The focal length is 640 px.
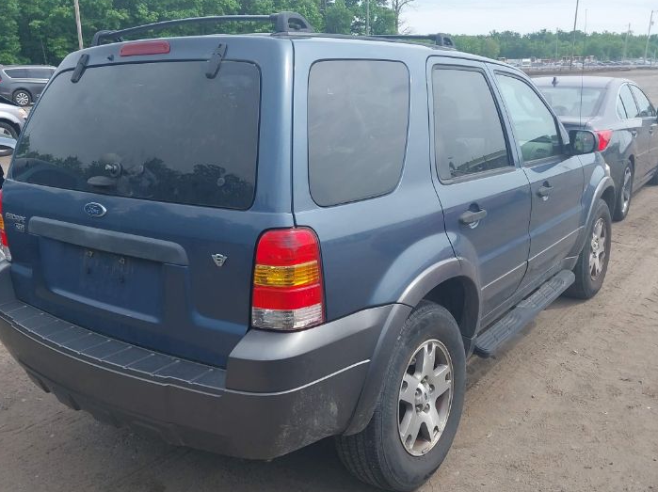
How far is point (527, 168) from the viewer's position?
13.0 ft

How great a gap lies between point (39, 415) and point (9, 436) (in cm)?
23

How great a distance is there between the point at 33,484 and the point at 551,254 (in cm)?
343

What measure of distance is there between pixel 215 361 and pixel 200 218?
0.54m

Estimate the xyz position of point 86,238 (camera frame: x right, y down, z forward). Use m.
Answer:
(-1.01, -0.03, 2.64)

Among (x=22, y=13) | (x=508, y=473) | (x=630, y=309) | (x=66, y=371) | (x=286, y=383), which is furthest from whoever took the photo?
(x=22, y=13)

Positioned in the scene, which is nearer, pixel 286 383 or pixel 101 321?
pixel 286 383

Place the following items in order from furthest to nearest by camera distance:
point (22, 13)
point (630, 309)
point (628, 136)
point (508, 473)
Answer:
point (22, 13)
point (628, 136)
point (630, 309)
point (508, 473)

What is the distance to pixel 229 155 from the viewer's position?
236 cm

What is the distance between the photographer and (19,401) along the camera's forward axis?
12.4 feet

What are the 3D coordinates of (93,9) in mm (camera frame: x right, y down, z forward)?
(-14023, -14068, 37895)

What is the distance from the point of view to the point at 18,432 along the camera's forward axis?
3.44 m

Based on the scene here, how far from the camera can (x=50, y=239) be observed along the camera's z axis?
2.82 meters

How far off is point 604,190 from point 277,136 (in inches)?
153

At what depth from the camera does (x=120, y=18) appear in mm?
38369

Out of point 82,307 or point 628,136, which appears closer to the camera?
point 82,307

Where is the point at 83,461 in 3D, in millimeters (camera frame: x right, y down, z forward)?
(-1247, 1094, 3194)

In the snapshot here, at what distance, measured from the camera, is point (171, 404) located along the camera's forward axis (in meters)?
2.36

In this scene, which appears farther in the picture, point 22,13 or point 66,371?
point 22,13

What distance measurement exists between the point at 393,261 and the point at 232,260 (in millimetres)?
705

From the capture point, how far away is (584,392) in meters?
3.94

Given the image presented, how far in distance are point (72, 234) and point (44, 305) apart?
1.51 feet

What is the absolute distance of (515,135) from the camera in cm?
392
